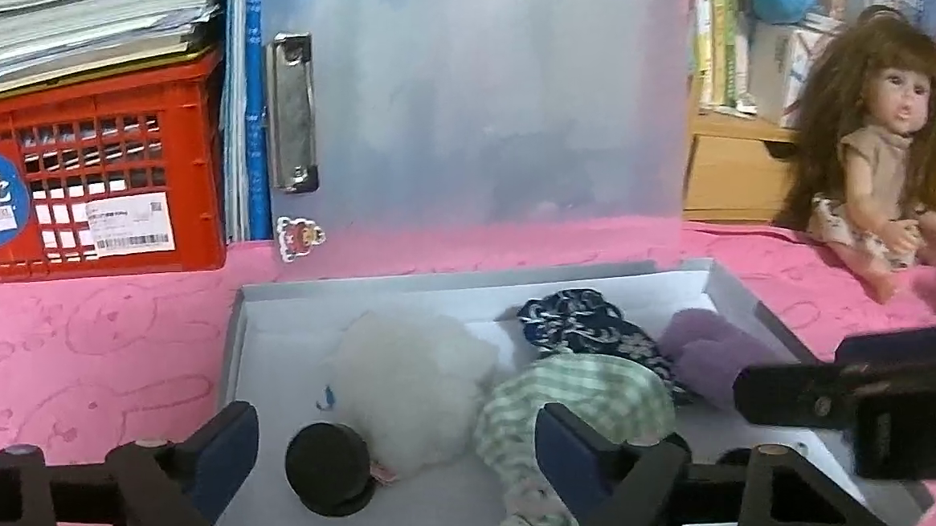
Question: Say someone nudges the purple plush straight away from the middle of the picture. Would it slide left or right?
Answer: right

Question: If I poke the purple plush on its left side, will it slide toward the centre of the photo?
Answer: no

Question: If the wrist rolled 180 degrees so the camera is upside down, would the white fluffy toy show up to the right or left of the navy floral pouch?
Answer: right

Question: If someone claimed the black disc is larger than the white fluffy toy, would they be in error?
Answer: yes

